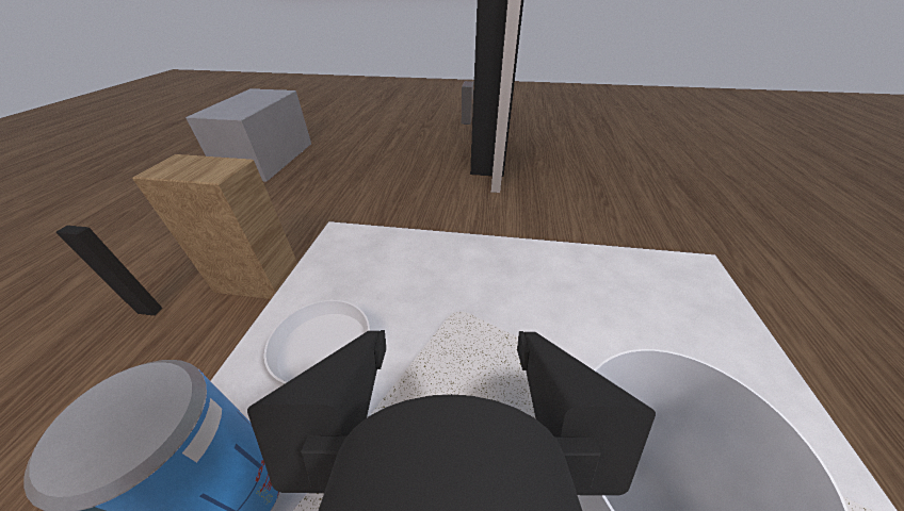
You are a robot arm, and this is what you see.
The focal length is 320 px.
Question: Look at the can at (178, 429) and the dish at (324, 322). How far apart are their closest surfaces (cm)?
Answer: 3.8

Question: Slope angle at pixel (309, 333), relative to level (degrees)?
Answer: 0

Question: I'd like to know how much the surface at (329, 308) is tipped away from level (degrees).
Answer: 75

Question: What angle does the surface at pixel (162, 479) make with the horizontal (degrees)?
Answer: 90

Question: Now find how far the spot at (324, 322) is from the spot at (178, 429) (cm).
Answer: 18.8

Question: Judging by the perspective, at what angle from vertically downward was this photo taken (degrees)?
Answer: 49

